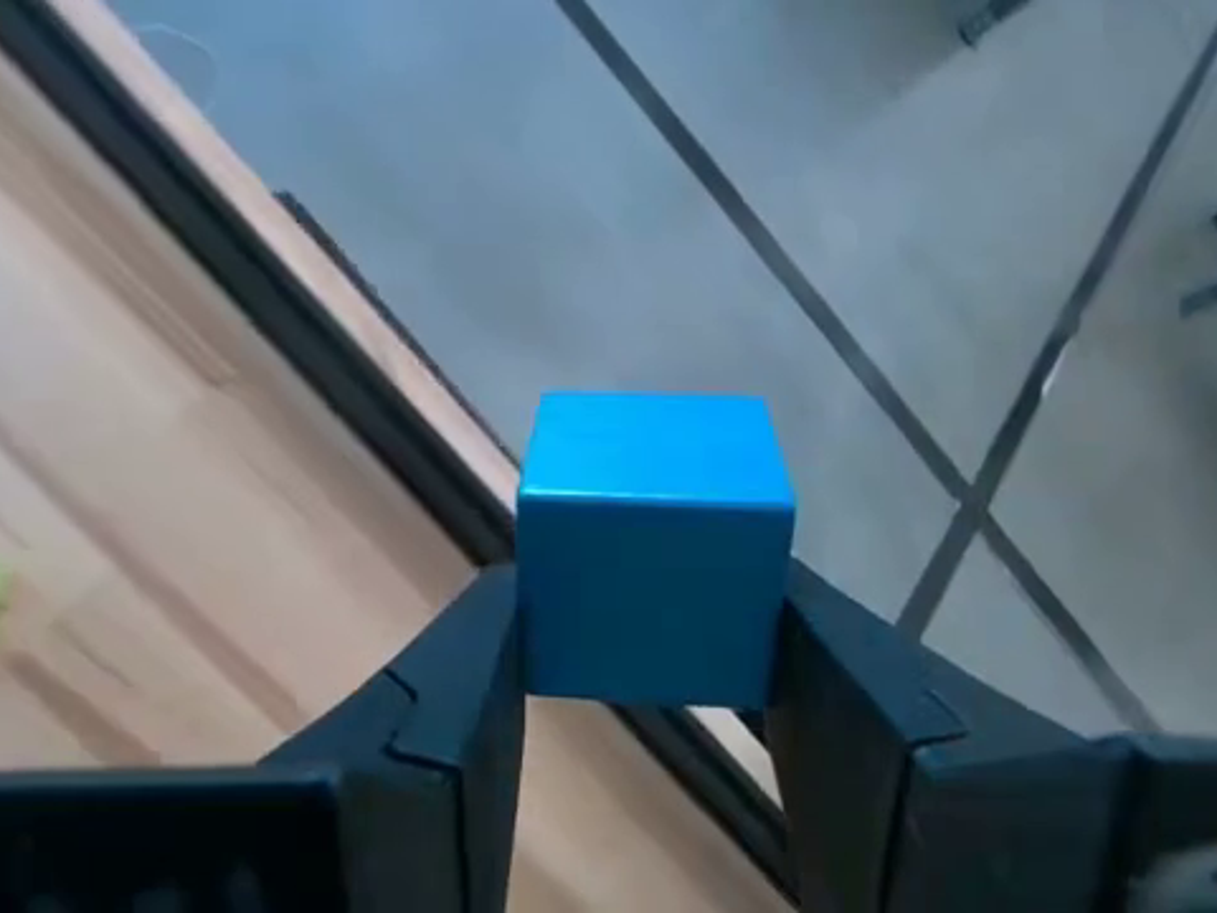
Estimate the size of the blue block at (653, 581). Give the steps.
Real span ≈ 3.8 cm
Endpoints: (650, 704), (658, 397)
Span in pixels = sqrt((658 - 650)^2 + (704 - 397)^2) = 307 px
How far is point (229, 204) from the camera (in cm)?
31.4
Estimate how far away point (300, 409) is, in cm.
32.8
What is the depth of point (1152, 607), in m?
2.23
